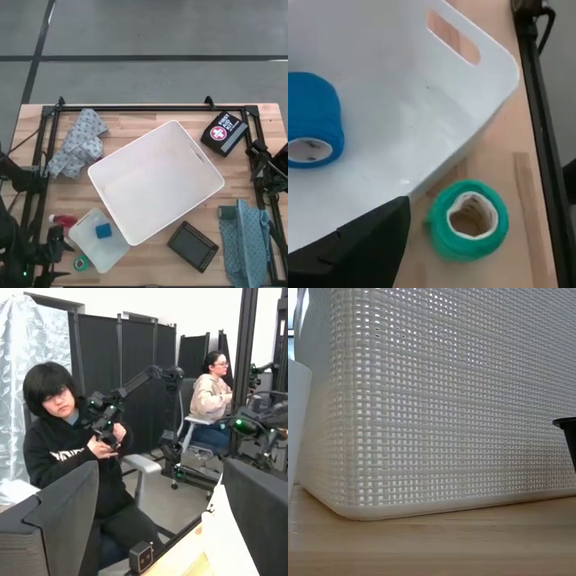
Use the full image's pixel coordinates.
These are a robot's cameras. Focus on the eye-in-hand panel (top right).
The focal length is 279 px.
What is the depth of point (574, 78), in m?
1.401
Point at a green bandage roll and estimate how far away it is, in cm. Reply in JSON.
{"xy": [468, 218], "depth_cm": 21.9}
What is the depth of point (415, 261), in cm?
20.3
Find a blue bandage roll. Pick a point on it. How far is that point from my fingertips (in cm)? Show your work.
Where the fingertips would meet: pixel (496, 205), depth ≈ 11.0 cm
Blue bandage roll: pixel (301, 121), depth ≈ 17.7 cm
Ahead = object depth - fingertip depth = 17.7 - 11.0 = 6.7 cm
Right of the fingertips ≈ -11.9 cm
Down from the fingertips ≈ -4.2 cm
Straight-line distance = sqrt(ahead^2 + right^2 + down^2) = sqrt(6.7^2 + (-11.9)^2 + (-4.2)^2) = 14.3 cm
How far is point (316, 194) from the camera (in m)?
0.207
